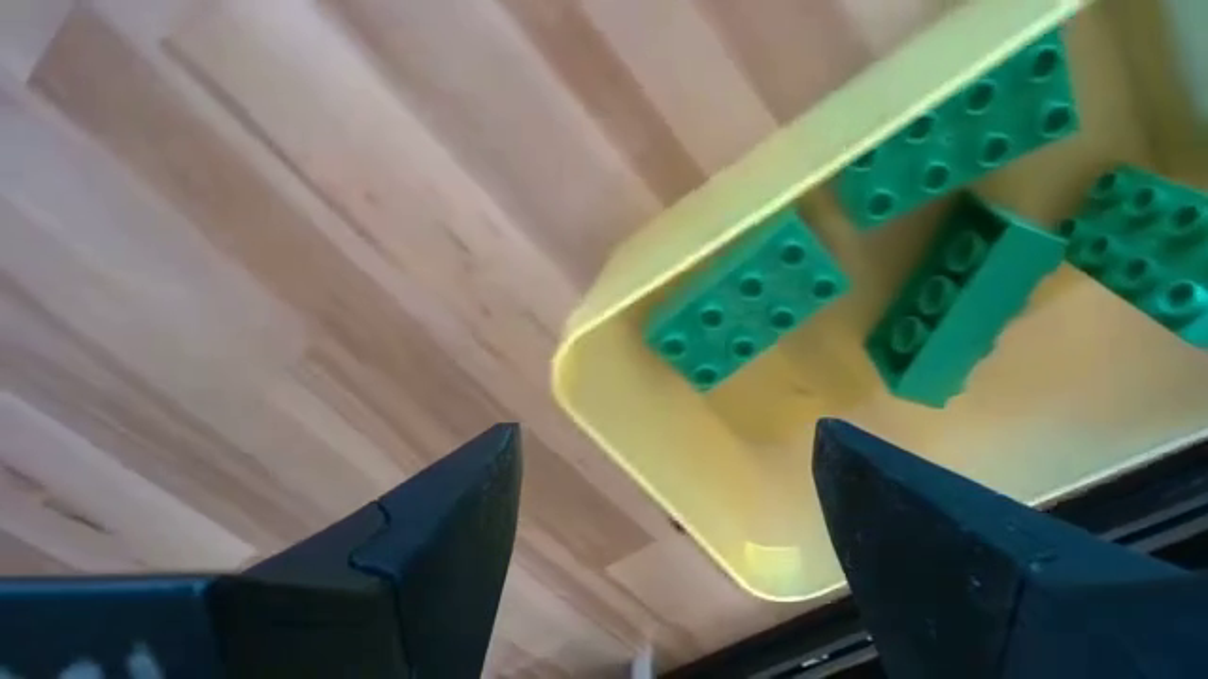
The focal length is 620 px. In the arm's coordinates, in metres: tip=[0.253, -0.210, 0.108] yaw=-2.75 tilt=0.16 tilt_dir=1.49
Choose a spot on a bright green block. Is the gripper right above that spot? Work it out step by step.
Bright green block: pixel (1012, 112)
Going straight down, the gripper lands at: (671, 230)
Error right in the image ≈ 0.091 m
Error up in the image ≈ 0.044 m
Image right, in the arm's axes = (cos(yaw), sin(yaw)) = (cos(-2.75), sin(-2.75)) = (-0.924, -0.382)
Image up, in the arm's axes = (-sin(yaw), cos(yaw)) = (0.382, -0.924)
Move = error right × image right + error up × image up = 0.091 × (-0.924, -0.382) + 0.044 × (0.382, -0.924) = (-0.067, -0.075) m
New position = tip + move = (0.253, -0.210) + (-0.067, -0.075) = (0.186, -0.285) m
Distance to move = √((-0.067)² + (-0.075)²) = 0.101 m
Lined up (within 0.02 m)? 0.101 ≥ 0.02, so no
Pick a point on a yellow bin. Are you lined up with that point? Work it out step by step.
Yellow bin: pixel (1084, 398)
Going straight down, the gripper lands at: (671, 230)
Error right in the image ≈ 0.133 m
Error up in the image ≈ -0.041 m
Image right, in the arm's axes = (cos(yaw), sin(yaw)) = (cos(-2.75), sin(-2.75)) = (-0.924, -0.382)
Image up, in the arm's axes = (-sin(yaw), cos(yaw)) = (0.382, -0.924)
Move = error right × image right + error up × image up = 0.133 × (-0.924, -0.382) + (-0.041) × (0.382, -0.924) = (-0.139, -0.013) m
New position = tip + move = (0.253, -0.210) + (-0.139, -0.013) = (0.114, -0.223) m
Distance to move = √((-0.139)² + (-0.013)²) = 0.140 m
Lined up (within 0.02 m)? 0.140 ≥ 0.02, so no
